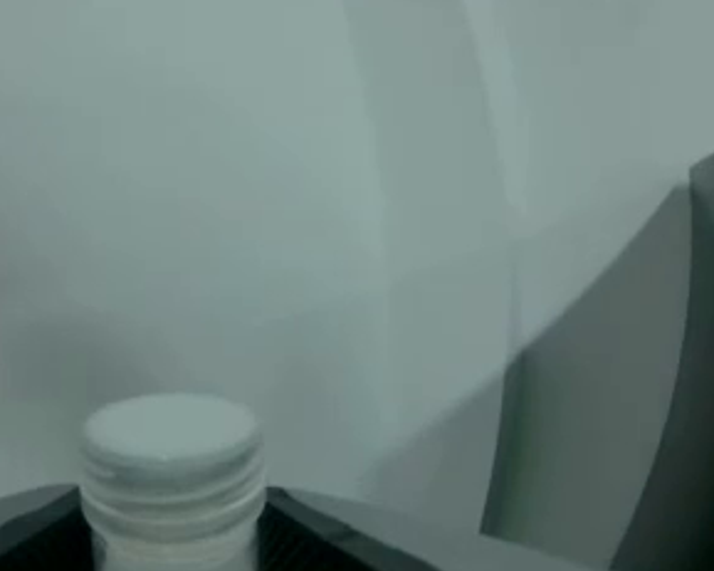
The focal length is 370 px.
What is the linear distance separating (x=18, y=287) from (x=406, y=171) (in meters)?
0.407

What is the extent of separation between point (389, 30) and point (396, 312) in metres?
0.329

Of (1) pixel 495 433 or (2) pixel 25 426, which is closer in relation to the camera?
(2) pixel 25 426

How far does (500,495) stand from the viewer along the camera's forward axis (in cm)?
48.9

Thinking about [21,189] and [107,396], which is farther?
[107,396]

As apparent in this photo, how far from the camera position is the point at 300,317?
396mm

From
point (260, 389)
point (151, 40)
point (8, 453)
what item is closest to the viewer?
point (8, 453)

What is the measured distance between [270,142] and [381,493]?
49.2 centimetres

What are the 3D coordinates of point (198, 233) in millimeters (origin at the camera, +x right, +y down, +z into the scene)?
(-132, -47, 302)

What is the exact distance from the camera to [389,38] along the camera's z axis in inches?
16.50

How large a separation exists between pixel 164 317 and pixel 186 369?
2.05 inches

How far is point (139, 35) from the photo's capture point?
250 mm

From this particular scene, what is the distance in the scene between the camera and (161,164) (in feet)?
0.893

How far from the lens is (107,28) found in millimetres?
227

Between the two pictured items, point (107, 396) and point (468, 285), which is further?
point (468, 285)

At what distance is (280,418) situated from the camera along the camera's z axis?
380 mm

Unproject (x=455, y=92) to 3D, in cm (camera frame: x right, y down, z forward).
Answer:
(11.2, -19.4, 39.3)

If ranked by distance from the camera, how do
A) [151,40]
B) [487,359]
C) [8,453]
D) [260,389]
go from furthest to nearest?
[487,359] > [260,389] > [151,40] > [8,453]

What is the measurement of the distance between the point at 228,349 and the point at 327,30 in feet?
1.282

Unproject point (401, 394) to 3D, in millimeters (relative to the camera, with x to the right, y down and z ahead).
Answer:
(61, 137, 498)

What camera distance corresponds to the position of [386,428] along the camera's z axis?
520mm

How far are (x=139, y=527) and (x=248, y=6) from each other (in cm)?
44.9

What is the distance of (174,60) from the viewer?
278 mm
